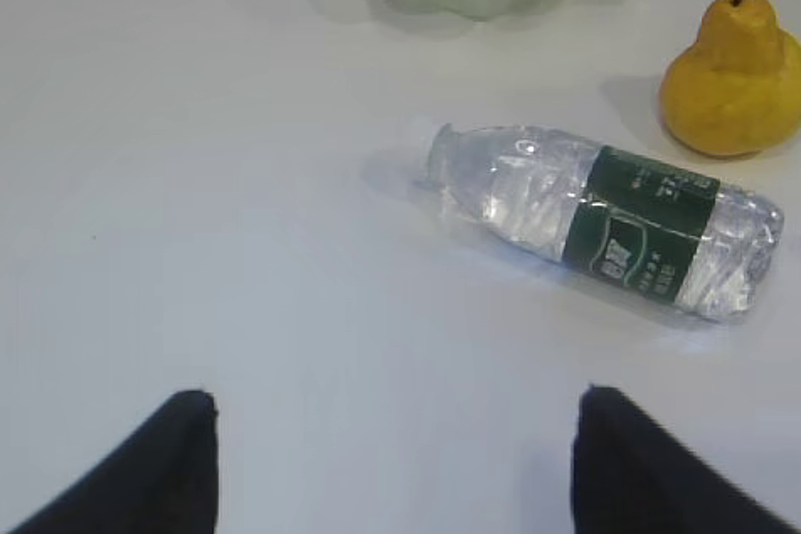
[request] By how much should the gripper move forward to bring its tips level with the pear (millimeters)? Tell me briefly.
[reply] 317 millimetres from the fingertips.
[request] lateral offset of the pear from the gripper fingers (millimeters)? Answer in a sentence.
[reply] It comes to 175 millimetres to the right.
